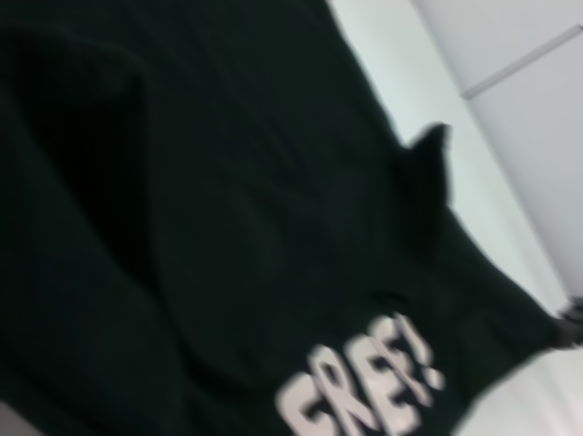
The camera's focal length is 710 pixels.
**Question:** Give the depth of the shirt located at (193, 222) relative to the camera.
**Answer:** 31.6 cm

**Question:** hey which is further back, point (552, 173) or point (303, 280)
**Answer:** point (552, 173)

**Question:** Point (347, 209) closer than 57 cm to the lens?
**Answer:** yes

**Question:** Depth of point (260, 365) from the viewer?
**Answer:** 30.3 cm

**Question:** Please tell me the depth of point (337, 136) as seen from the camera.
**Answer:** 47.8 cm

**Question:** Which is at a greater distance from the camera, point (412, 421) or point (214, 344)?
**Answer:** point (412, 421)

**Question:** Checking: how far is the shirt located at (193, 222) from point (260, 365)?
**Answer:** 7.0 cm

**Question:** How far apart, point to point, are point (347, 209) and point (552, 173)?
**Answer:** 56.2 cm

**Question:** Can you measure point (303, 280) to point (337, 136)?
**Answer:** 14.4 cm

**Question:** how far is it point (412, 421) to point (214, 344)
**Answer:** 15.2 cm

